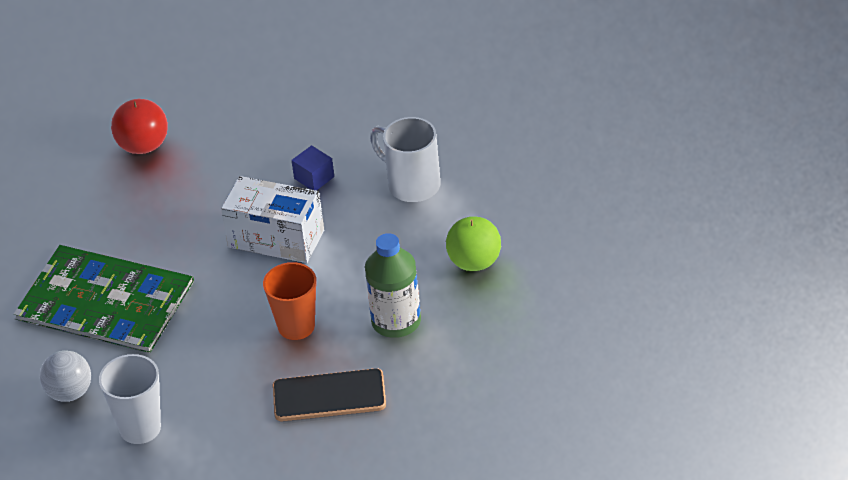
Prompt: Give me the depth of the block near (313, 168).
Options: 2.0m | 3.7m
Response: 3.7m

Prompt: Does the cup near (292, 299) fall at a range of less than 2.5m from the camera?
Options: Yes | No
Response: No

Prompt: At what distance from the camera does point (813, 38) appear?
Options: 2.7m | 3.9m
Response: 3.9m

Prompt: i need the depth for point (591, 10)
Options: 6.0m | 9.0m | 4.0m | 13.5m
Response: 4.0m

Prompt: The book near (104, 298) closer than 2.4m to the lens?
Options: No | Yes
Response: No

Prompt: Please determine how far apart the block near (313, 168) and the cup near (292, 299) are.
Options: 0.6m | 2.2m | 1.1m | 0.3m
Response: 0.3m

Prompt: Determine the distance from point (450, 252) to the book near (104, 298).
Options: 0.5m | 0.9m
Response: 0.5m

